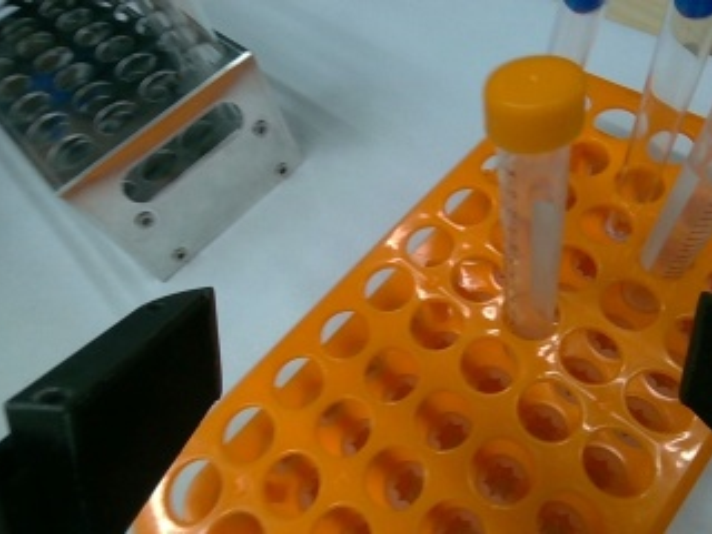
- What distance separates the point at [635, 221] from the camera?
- Around 16.2 cm.
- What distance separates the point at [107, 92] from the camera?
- Around 22.9 cm.
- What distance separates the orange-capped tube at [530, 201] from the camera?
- Around 11.0 cm.
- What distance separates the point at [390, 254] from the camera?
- Around 18.0 cm.
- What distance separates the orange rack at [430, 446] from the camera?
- Around 14.4 cm.
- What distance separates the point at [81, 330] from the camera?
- Around 26.2 cm.
